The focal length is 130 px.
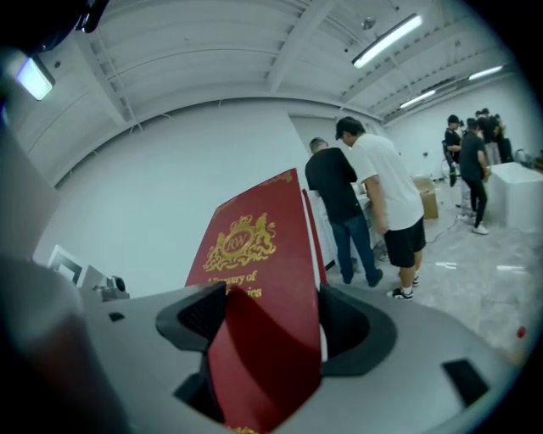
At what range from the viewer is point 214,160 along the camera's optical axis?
124.5 cm

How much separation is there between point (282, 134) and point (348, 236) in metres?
1.536

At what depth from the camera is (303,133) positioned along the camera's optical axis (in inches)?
74.53

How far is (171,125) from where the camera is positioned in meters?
1.060

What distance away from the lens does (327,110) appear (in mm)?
2019

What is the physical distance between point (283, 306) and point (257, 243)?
53mm

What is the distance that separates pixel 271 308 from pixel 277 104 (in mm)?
2361

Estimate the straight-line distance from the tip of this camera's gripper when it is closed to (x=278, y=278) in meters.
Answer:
0.029

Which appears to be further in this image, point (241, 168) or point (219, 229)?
point (241, 168)

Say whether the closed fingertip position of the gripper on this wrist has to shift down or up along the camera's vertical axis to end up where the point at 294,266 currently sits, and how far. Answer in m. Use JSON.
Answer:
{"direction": "up", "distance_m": 0.021}

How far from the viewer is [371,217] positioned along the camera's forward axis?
4.587 feet

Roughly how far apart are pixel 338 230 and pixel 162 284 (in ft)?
6.248

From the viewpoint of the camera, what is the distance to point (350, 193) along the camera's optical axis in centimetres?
100.2

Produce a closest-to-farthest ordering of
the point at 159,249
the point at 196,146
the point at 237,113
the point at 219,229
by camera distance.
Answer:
1. the point at 219,229
2. the point at 159,249
3. the point at 196,146
4. the point at 237,113

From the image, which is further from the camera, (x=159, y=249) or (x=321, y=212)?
(x=321, y=212)

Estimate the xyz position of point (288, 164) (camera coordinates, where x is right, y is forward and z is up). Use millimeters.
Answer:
(218, 1573, 720)

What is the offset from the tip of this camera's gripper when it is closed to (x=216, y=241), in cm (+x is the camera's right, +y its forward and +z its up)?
(-5.2, 2.2, 3.0)

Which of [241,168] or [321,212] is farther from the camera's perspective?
[321,212]

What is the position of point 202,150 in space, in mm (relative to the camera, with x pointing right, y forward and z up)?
(-762, 1199, 756)

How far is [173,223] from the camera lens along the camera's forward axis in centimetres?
108.3

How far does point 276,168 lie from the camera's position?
1.503 metres

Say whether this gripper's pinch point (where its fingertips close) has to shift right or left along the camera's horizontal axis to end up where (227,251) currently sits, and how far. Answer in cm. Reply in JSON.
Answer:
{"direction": "left", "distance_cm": 3.5}

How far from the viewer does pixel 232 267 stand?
0.104 meters

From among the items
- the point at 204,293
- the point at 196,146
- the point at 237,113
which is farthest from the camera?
the point at 237,113

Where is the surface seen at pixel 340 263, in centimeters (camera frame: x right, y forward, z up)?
(78.5, 132.3, -50.2)

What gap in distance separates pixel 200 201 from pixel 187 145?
26.16 inches

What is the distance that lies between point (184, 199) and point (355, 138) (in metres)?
1.621
